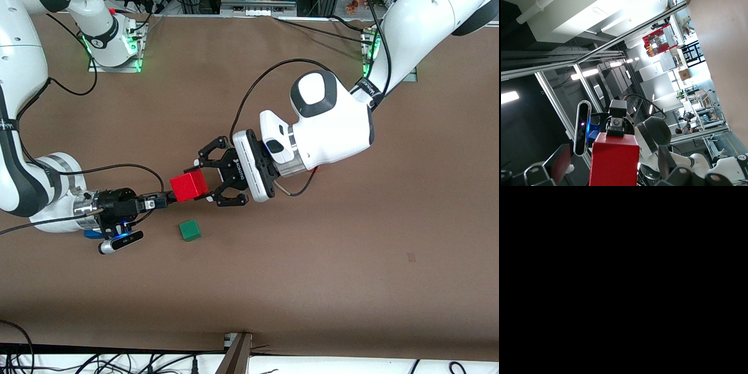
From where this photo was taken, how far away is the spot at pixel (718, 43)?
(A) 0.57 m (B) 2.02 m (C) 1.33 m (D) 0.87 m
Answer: (D) 0.87 m
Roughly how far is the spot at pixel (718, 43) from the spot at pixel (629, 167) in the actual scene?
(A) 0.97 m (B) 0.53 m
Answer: (A) 0.97 m
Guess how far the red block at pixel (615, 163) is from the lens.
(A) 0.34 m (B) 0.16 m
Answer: (B) 0.16 m
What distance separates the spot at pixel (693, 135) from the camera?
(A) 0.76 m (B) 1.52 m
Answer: (B) 1.52 m
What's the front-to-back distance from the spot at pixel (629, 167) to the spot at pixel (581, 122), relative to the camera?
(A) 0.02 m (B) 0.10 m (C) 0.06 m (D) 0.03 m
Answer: (B) 0.10 m
